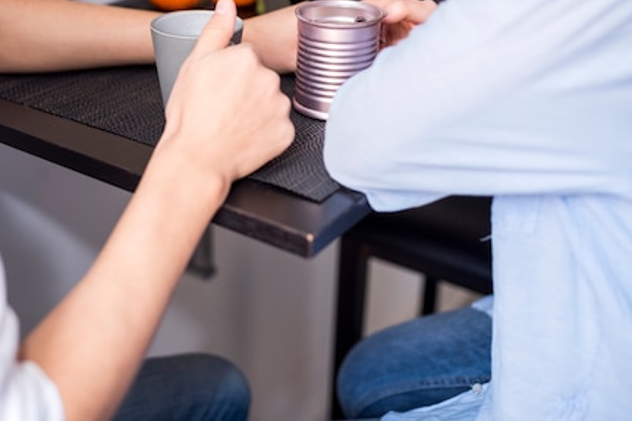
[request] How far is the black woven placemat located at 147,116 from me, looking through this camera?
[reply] 112.8 centimetres.
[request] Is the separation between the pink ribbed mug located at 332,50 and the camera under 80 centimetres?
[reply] nope
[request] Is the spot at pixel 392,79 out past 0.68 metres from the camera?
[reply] yep
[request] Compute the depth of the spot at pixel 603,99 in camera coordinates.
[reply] Maybe 90.4 centimetres.
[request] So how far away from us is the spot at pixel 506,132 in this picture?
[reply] It's 91.7 centimetres away.
